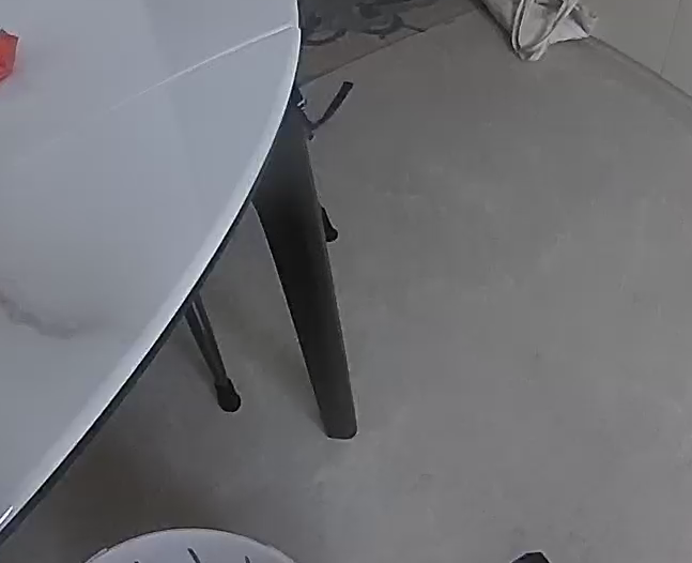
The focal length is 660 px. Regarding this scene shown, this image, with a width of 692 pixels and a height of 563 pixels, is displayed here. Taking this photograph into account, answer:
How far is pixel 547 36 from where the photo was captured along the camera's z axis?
5.723 feet

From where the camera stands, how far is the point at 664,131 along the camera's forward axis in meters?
1.571

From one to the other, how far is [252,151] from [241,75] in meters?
0.084

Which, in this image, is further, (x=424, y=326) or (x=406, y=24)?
(x=406, y=24)

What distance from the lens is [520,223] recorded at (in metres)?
1.365

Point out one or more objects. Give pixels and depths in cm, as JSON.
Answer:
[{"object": "white table", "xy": [80, 158], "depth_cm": 38.9}, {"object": "tote", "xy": [546, 9], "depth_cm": 176.2}]

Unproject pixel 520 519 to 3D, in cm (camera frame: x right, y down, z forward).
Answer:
(28.7, 36.4, 97.7)

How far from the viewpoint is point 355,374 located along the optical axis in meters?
1.146

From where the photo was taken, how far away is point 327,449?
1058 mm

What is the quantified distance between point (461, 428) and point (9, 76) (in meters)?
0.870

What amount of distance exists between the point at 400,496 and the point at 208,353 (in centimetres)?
38.1

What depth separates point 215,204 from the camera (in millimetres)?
355

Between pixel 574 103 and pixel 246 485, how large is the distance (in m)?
1.269

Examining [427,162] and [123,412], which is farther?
[427,162]

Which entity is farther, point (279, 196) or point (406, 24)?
point (406, 24)

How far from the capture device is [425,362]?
115.9 cm

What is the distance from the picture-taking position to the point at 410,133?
155.3 cm

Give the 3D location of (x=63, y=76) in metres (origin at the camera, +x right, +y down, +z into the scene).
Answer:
(-0.207, -0.163, 0.455)
